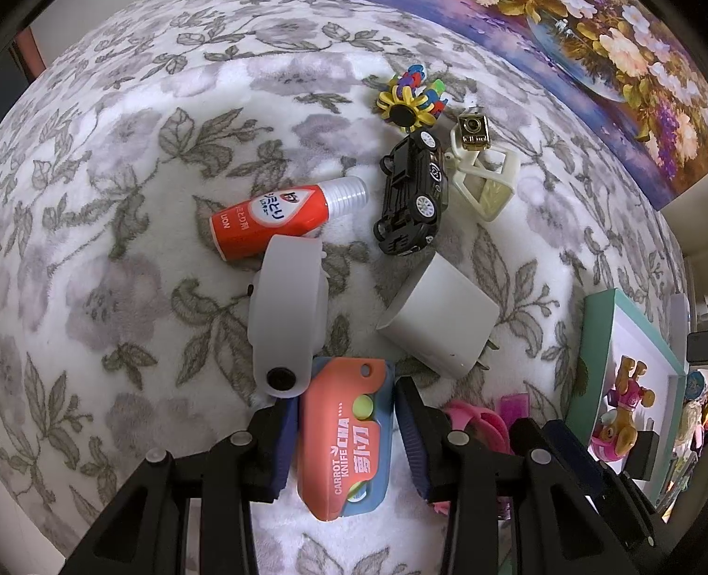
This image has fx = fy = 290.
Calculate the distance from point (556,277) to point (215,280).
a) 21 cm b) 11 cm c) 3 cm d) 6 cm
a
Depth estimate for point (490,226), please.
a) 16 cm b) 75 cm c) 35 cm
a
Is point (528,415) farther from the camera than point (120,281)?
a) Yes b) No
a
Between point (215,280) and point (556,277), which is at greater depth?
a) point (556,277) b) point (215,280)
a
